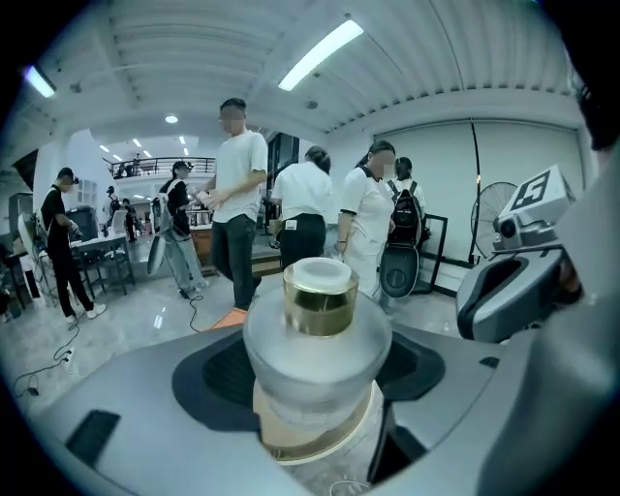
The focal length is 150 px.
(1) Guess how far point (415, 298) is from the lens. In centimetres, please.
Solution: 159
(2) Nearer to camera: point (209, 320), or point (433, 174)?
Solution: point (209, 320)
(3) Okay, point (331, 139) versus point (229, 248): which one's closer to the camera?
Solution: point (229, 248)
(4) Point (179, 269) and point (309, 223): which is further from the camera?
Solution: point (179, 269)
